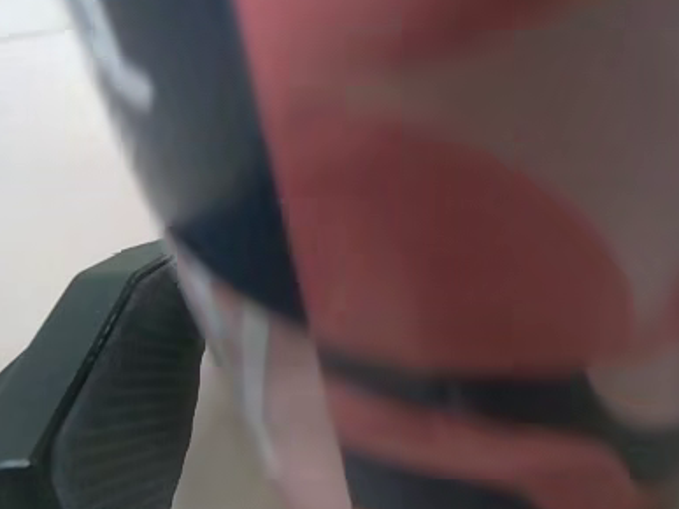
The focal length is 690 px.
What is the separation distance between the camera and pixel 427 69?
0.049m

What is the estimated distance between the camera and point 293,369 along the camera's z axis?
64 mm

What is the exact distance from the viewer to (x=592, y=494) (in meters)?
0.067

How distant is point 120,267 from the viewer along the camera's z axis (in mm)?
77

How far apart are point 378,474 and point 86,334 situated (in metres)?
0.030

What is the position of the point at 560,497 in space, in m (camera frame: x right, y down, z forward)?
(0.021, 0.023, 0.065)

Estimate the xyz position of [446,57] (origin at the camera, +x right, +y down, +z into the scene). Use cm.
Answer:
(0.8, -1.4, 4.8)

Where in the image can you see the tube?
(506, 243)

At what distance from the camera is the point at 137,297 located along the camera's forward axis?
7.3cm

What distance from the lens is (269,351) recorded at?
0.065 metres

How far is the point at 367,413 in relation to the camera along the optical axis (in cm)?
6.2

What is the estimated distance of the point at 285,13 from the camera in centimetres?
4.9

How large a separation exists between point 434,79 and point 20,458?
44 millimetres
